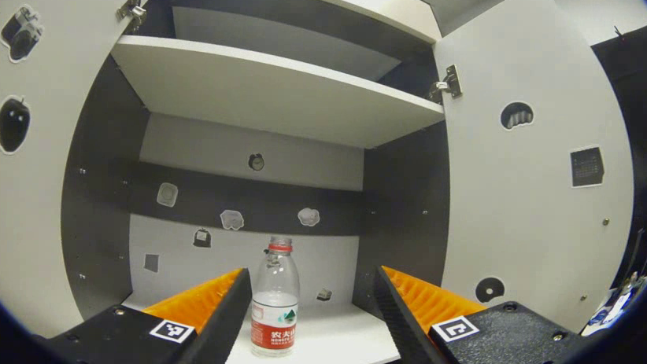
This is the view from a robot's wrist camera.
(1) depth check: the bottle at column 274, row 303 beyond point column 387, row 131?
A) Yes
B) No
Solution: B
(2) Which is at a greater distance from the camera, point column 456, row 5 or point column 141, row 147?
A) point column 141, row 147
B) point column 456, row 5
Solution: B
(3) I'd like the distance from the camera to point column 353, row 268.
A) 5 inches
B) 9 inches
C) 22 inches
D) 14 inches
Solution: C
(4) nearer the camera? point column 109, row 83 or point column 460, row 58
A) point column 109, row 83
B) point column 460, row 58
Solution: A
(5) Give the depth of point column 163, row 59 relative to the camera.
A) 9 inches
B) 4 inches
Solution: A
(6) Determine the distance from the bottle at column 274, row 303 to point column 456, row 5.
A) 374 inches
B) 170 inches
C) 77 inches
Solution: C
